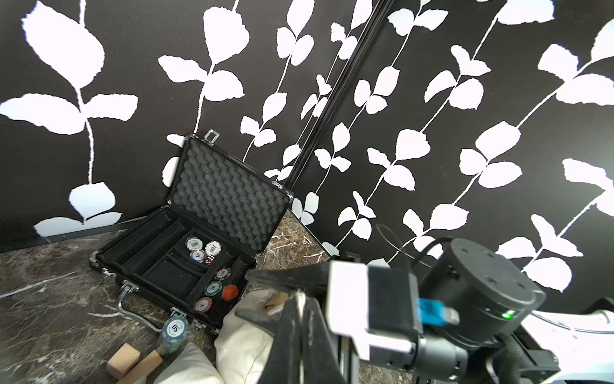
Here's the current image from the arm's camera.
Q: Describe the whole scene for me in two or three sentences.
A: An open black case with a grey foam-lined lid sits on a dark marbled surface, with several round poker-style chips inside it. Pale fabric and small blocks lie in front of it, and a robot arm with a gripper reaches in from the right. The wall behind is black with a pattern of white leafy stems.
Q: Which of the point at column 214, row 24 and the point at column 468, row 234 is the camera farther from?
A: point at column 468, row 234
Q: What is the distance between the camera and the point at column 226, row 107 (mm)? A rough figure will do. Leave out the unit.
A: 564
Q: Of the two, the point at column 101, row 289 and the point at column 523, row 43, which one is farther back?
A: point at column 523, row 43
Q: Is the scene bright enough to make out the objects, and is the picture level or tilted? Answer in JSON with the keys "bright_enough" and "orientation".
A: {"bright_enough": true, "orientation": "tilted"}
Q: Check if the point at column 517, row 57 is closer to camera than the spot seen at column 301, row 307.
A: No
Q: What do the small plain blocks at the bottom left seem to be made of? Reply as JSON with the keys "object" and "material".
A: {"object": "small blocks", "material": "wood"}
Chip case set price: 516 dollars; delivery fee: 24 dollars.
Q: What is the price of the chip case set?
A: 516 dollars
